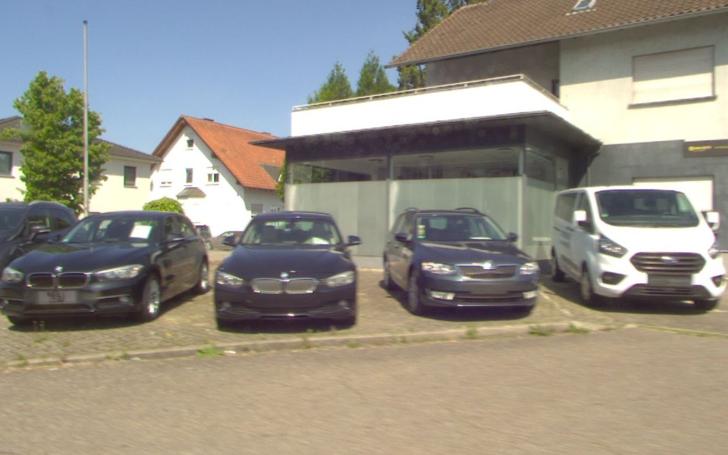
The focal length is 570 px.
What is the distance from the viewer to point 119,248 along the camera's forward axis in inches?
295

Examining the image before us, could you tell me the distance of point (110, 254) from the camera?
7.26m

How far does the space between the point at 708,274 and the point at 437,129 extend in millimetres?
7231

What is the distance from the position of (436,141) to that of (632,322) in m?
7.58

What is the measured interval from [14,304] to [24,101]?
1284 cm

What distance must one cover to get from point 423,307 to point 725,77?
38.2 feet

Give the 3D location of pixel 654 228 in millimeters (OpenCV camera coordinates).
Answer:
(4578, 10, 8869)

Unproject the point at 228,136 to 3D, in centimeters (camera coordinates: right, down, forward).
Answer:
(-1163, -753, 4889)

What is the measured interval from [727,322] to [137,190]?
115 feet

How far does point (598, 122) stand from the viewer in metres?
16.0

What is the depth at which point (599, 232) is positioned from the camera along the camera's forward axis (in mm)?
9014

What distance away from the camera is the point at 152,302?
749 centimetres

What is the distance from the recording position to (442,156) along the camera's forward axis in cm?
1736

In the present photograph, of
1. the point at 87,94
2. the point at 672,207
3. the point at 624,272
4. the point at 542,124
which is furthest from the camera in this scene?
the point at 87,94

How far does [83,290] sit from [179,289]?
2.94 m

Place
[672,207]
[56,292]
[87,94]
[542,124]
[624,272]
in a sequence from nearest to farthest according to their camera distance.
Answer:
1. [56,292]
2. [624,272]
3. [672,207]
4. [542,124]
5. [87,94]

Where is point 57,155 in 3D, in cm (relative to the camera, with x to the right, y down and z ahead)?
(-883, -200, 1654)

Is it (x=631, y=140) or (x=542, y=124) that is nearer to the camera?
(x=542, y=124)

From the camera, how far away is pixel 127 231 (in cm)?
1015

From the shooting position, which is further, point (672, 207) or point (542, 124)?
point (542, 124)

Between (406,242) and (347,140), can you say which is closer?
(406,242)

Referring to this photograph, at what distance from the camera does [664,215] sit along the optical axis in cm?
1008

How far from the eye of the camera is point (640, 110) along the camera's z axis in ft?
50.5
